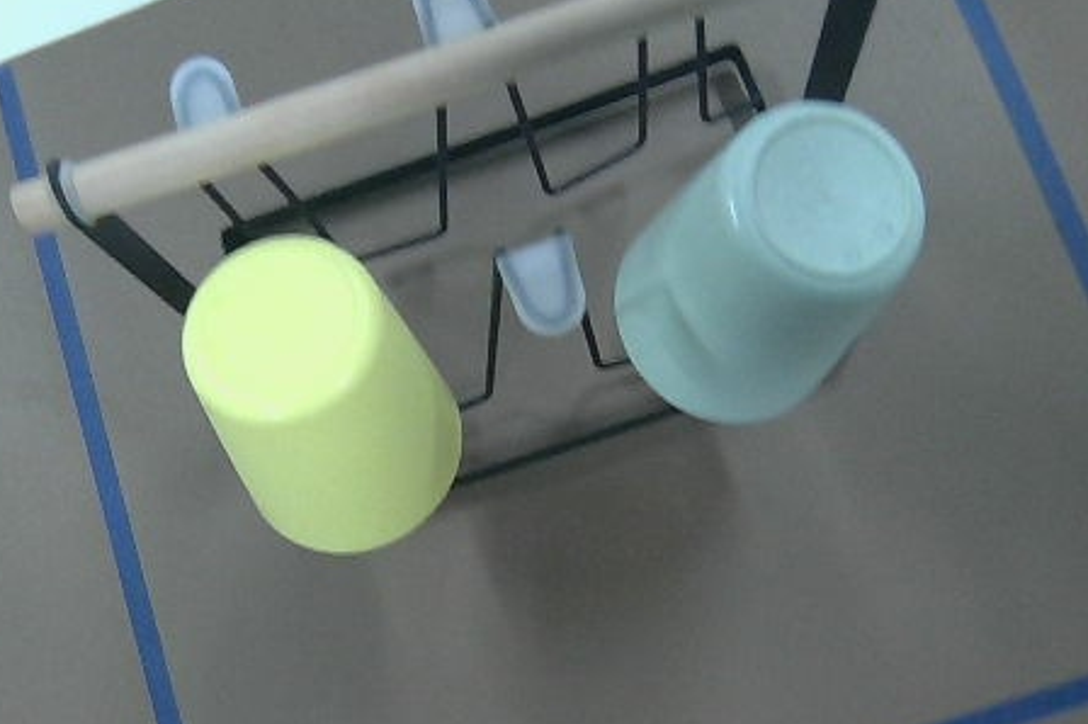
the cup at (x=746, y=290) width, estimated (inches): 2.4
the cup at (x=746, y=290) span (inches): 3.5
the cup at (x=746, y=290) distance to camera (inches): 11.3
